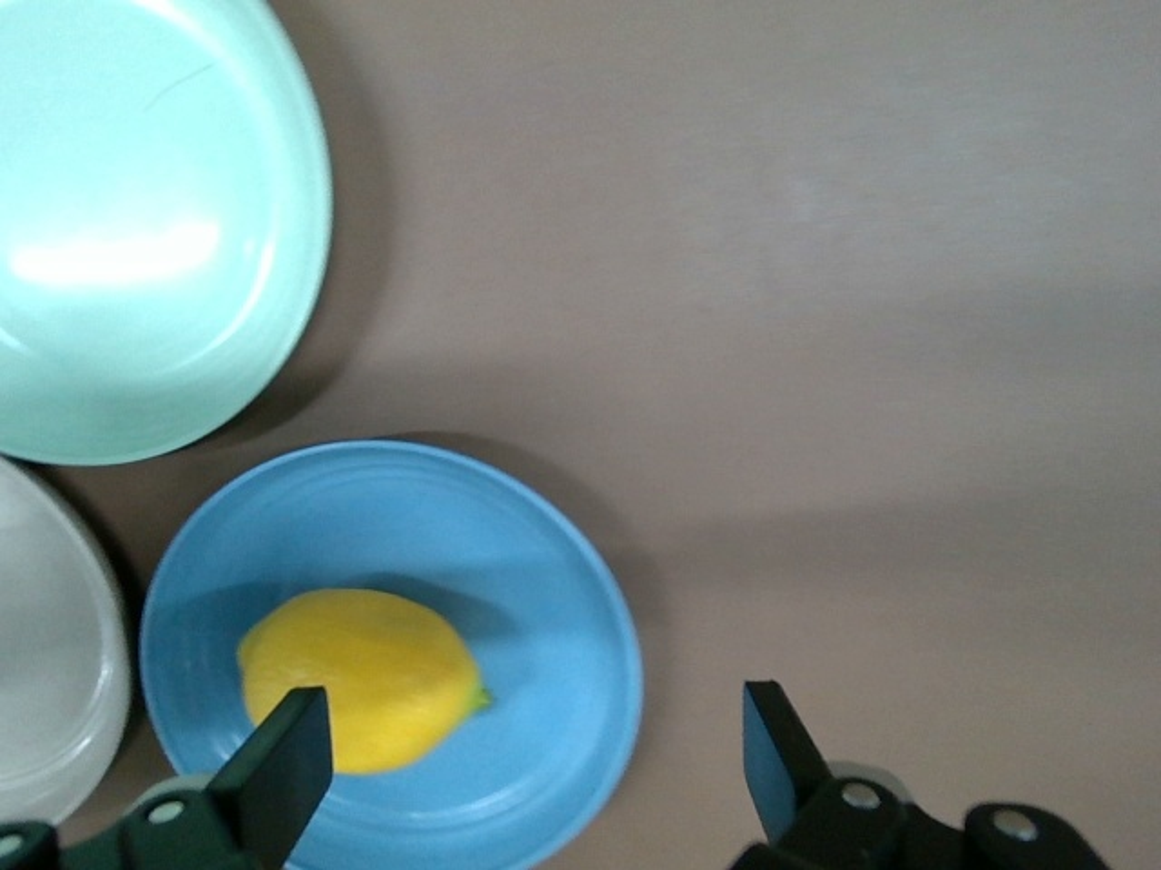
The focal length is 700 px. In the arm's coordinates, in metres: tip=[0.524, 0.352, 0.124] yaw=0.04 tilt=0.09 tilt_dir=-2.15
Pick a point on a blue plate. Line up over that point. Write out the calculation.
Blue plate: at (536, 580)
Spot straight below the gripper: (568, 545)
Gap right in the picture ≈ -0.013 m
Gap up in the picture ≈ -0.018 m
Picture right, in the arm's axes = (cos(yaw), sin(yaw)) = (cos(0.04), sin(0.04)) = (0.999, 0.040)
Picture up, in the arm's axes = (-sin(yaw), cos(yaw)) = (-0.040, 0.999)
Move = gap right × picture right + gap up × picture up = -0.013 × (0.999, 0.040) + (-0.018) × (-0.040, 0.999) = (-0.012, -0.019) m
New position = tip + move = (0.524, 0.352) + (-0.012, -0.019) = (0.512, 0.333) m
Length of the move = √((-0.012)² + (-0.019)²) = 0.022 m
Lined up to begin with (within 0.02 m)? 0.022 ≥ 0.02, so no
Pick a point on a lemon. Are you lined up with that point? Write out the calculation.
Lemon: at (356, 673)
Spot straight below the gripper: (568, 545)
Gap right in the picture ≈ -0.070 m
Gap up in the picture ≈ -0.035 m
Picture right, in the arm's axes = (cos(yaw), sin(yaw)) = (cos(0.04), sin(0.04)) = (0.999, 0.040)
Picture up, in the arm's axes = (-sin(yaw), cos(yaw)) = (-0.040, 0.999)
Move = gap right × picture right + gap up × picture up = -0.070 × (0.999, 0.040) + (-0.035) × (-0.040, 0.999) = (-0.069, -0.038) m
New position = tip + move = (0.524, 0.352) + (-0.069, -0.038) = (0.455, 0.314) m
Length of the move = √((-0.069)² + (-0.038)²) = 0.079 m
Lined up (within 0.02 m)? 0.079 ≥ 0.02, so no
